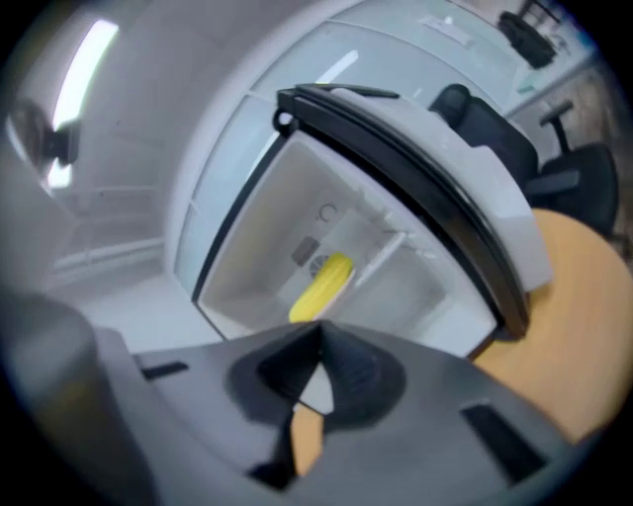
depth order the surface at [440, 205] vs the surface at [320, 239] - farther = surface at [320, 239]
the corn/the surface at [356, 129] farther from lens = corn
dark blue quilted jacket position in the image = not visible
